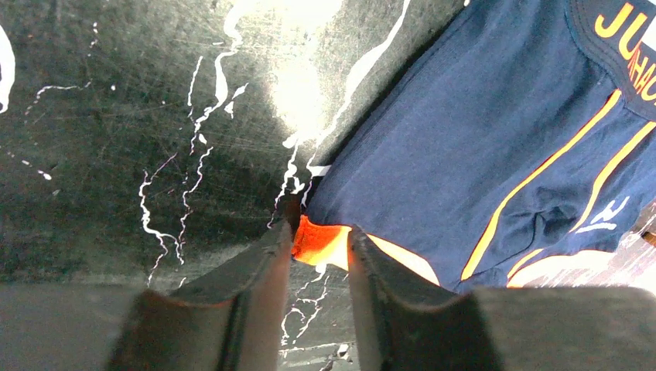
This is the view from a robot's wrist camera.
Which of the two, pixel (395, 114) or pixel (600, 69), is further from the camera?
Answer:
pixel (600, 69)
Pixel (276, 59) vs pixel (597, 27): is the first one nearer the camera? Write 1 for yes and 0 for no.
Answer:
1
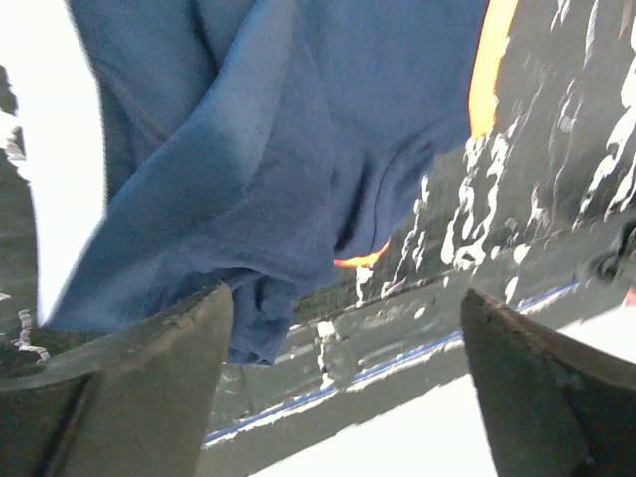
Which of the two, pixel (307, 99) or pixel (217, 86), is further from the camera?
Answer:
pixel (307, 99)
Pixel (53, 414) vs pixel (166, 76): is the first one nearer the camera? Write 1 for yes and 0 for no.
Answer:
1
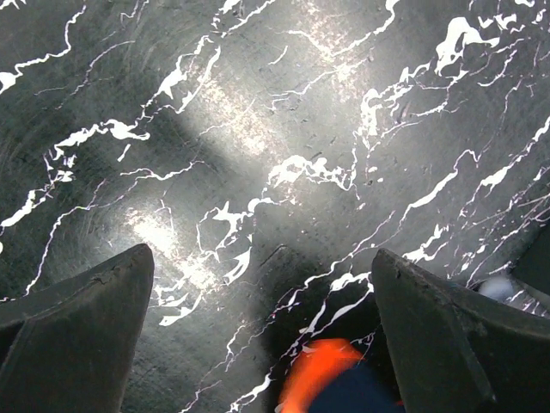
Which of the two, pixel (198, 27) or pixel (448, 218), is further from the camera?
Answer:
pixel (448, 218)
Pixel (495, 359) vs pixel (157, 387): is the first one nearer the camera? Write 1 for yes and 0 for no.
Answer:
1
